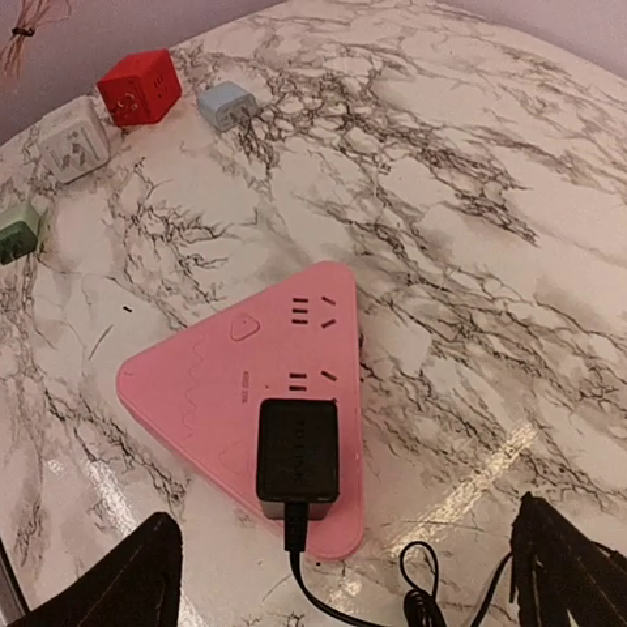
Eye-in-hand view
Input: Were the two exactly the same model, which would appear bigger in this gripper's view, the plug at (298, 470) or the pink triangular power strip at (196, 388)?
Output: the plug
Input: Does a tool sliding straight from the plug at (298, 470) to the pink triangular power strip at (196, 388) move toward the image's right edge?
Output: no
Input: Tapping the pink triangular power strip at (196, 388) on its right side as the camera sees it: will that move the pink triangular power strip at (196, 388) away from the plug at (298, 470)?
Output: yes
